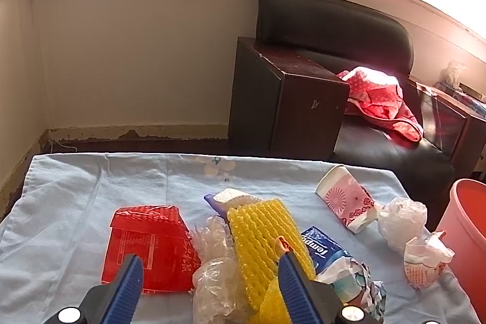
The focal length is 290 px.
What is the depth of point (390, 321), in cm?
21.1
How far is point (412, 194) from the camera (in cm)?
80.5
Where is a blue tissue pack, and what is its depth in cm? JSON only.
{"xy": [323, 249], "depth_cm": 24.9}
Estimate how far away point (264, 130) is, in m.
0.778
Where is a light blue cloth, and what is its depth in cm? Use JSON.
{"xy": [40, 262], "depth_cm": 23.6}
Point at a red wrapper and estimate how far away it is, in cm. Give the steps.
Position in the image: (150, 232)
Edges: (147, 293), (162, 205)
Apparent size = √((162 − 147)² + (293 − 205)²) = 89 px
Actual size ≈ 7.7 cm
Depth = focal length × actual size / apparent size = 290 × 7.7 / 89 = 25.1 cm
